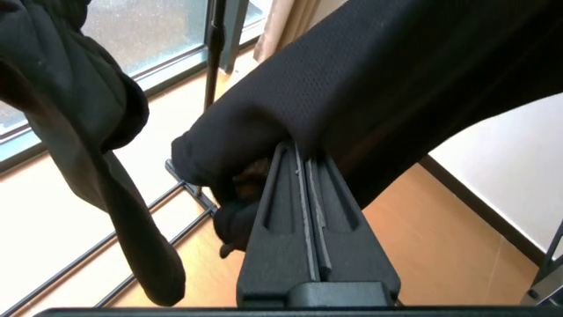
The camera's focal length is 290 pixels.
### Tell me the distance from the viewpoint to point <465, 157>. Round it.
About 58 inches.

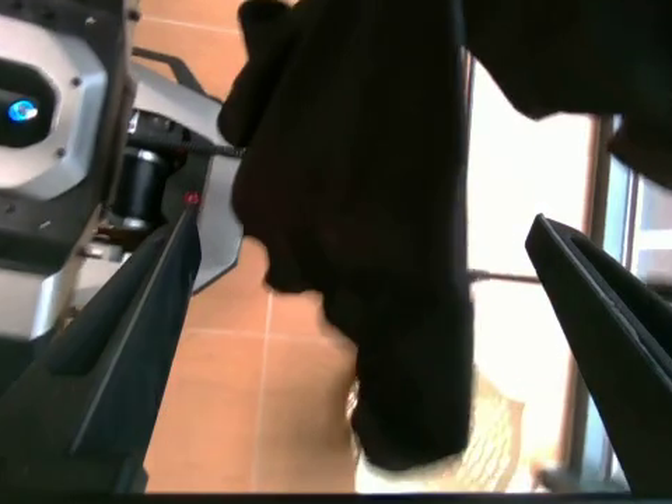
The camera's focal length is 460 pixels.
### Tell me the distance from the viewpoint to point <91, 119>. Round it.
About 15 inches.

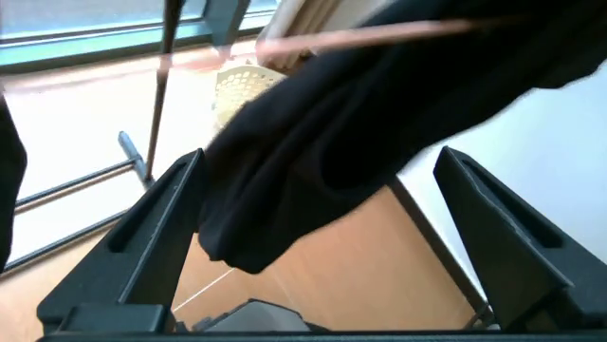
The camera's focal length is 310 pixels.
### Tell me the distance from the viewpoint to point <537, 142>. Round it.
About 46 inches.

